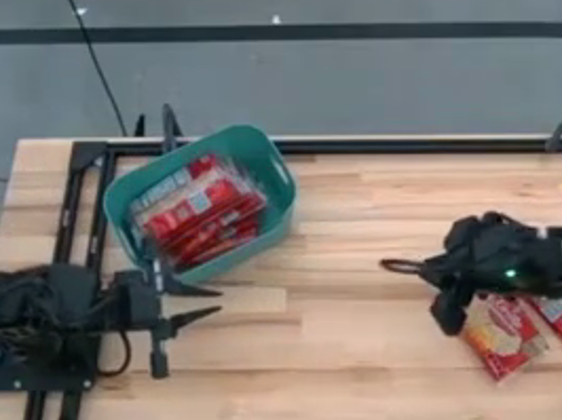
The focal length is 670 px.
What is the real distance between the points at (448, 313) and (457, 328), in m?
0.028
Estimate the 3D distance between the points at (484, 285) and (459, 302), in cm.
4.1
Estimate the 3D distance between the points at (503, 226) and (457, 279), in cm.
13.9
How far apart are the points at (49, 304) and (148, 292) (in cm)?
10.8
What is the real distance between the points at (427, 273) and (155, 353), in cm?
37.0
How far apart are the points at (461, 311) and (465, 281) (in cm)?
4.6
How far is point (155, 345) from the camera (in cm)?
85.2
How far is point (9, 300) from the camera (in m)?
0.799
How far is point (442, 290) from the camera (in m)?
0.849
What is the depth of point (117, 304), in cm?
82.1
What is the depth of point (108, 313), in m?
0.821
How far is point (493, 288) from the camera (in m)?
0.849
